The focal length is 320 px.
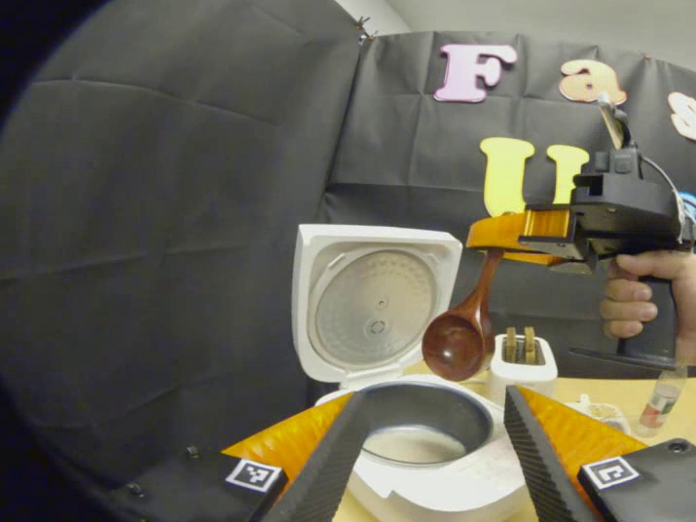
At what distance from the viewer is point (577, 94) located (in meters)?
0.713

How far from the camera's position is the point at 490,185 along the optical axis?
33.67 inches

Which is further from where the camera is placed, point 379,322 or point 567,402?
point 567,402

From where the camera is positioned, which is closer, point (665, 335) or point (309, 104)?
point (665, 335)

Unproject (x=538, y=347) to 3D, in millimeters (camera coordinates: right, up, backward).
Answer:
(431, -237, -597)

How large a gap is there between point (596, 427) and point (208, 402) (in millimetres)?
897

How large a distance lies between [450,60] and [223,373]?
140.4 centimetres

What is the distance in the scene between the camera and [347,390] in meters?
0.445

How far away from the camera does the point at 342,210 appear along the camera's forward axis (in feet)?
3.425

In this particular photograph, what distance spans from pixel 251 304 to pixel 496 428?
706 mm

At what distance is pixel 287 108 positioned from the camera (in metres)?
0.838

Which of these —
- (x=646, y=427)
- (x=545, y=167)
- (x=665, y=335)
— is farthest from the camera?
(x=545, y=167)

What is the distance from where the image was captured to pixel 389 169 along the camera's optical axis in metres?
0.979

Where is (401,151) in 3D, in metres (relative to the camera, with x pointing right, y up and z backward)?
(0.162, 0.415, -0.968)

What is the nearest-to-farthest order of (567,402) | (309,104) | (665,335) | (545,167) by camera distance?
1. (665,335)
2. (567,402)
3. (545,167)
4. (309,104)

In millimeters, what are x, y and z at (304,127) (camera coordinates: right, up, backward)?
(-164, 473, -904)

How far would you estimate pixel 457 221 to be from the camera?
90.0 centimetres

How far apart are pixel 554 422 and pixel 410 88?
118.9 centimetres

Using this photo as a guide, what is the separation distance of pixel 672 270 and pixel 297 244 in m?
0.342

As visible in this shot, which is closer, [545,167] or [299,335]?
[299,335]

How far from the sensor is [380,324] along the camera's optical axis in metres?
0.445

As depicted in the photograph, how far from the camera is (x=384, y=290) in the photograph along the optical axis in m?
0.423

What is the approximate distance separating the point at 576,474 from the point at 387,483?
0.976 feet
